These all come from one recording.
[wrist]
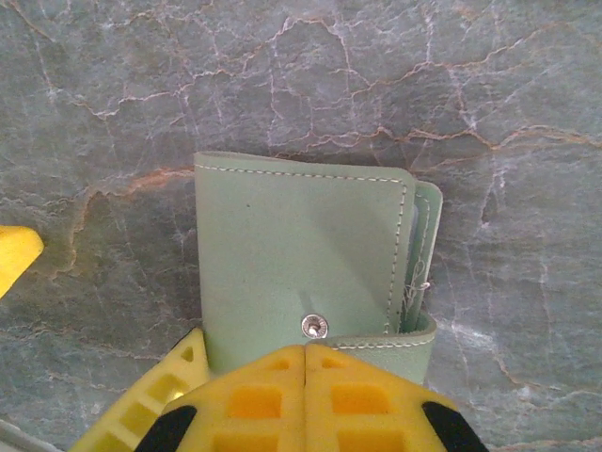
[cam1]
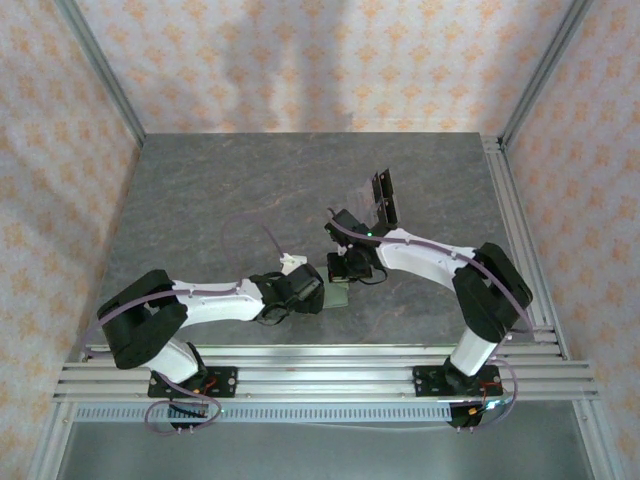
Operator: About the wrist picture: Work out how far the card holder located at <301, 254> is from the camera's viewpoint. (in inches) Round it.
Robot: 4
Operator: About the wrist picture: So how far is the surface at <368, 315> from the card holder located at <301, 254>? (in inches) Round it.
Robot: 1
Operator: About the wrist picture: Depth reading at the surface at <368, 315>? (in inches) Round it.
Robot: 4
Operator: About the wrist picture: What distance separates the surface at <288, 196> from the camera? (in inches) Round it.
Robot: 4
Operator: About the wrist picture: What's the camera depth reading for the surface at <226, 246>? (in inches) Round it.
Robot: 5
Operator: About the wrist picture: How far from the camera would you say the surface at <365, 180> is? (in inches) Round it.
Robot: 4
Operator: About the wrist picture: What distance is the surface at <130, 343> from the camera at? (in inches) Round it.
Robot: 7
